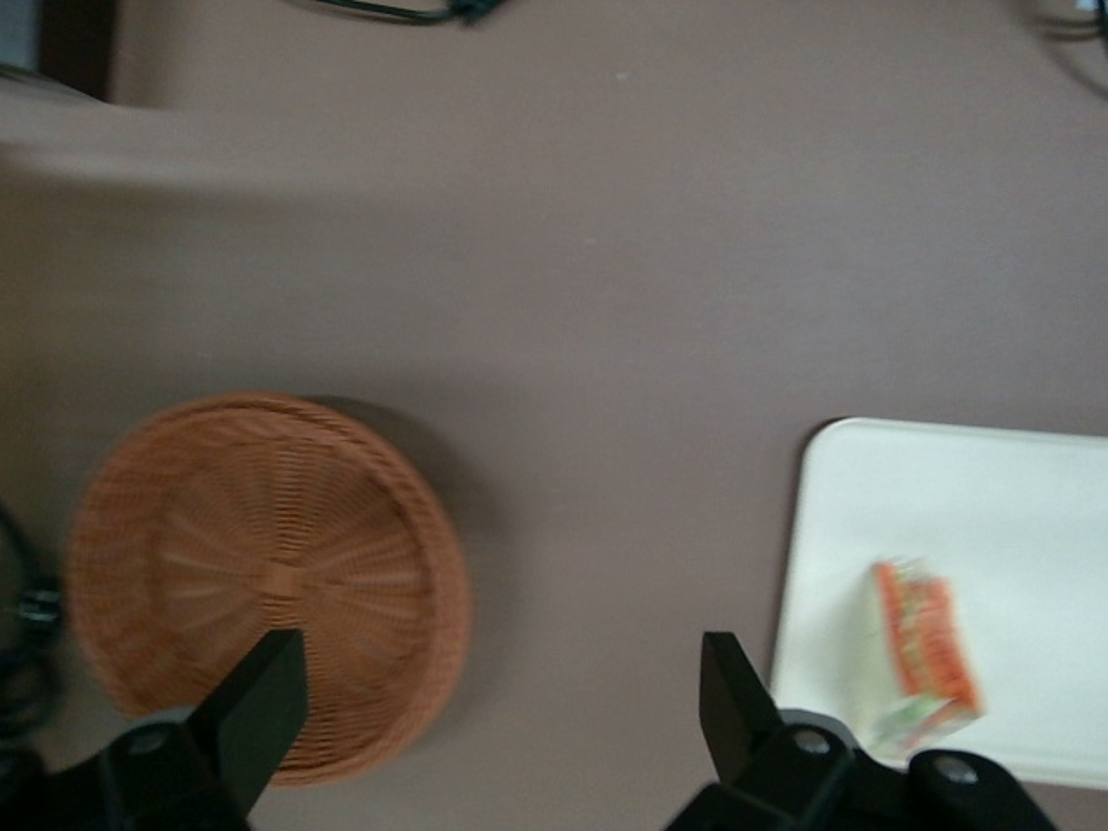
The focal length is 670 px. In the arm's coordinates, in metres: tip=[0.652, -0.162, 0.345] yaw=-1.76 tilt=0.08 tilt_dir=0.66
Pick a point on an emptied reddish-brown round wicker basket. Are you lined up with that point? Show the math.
Emptied reddish-brown round wicker basket: at (260, 572)
Going straight down, the gripper lands at: (568, 444)
Offset right in the image ≈ -0.235 m
Offset up in the image ≈ -0.096 m
Image right, in the arm's axes = (cos(yaw), sin(yaw)) = (cos(-1.76), sin(-1.76)) = (-0.188, -0.982)
Image up, in the arm's axes = (-sin(yaw), cos(yaw)) = (0.982, -0.188)
Move = offset right × image right + offset up × image up = -0.235 × (-0.188, -0.982) + (-0.096) × (0.982, -0.188) = (-0.050, 0.249) m
New position = tip + move = (0.652, -0.162) + (-0.050, 0.249) = (0.602, 0.087) m
Length of the move = √((-0.050)² + 0.249²) = 0.254 m
Lined up (within 0.02 m)? 0.254 ≥ 0.02, so no
